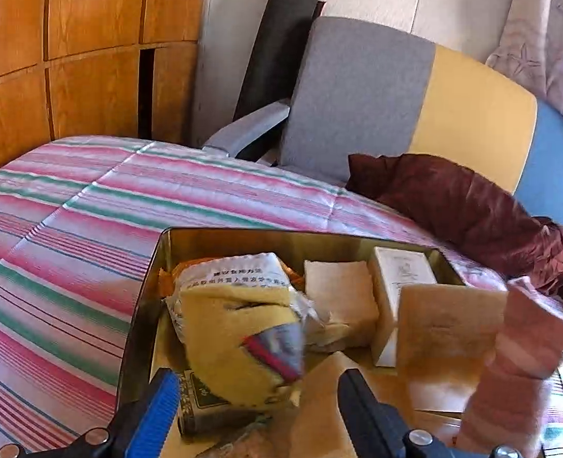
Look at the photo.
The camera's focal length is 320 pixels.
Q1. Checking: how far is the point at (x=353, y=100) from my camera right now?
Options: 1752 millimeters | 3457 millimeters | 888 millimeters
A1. 888 millimeters

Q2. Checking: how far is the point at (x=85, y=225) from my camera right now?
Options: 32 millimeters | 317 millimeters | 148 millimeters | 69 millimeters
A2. 317 millimeters

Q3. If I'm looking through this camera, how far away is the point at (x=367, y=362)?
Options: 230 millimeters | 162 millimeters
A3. 230 millimeters

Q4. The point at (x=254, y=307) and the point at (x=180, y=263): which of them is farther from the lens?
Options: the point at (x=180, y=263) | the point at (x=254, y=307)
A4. the point at (x=180, y=263)

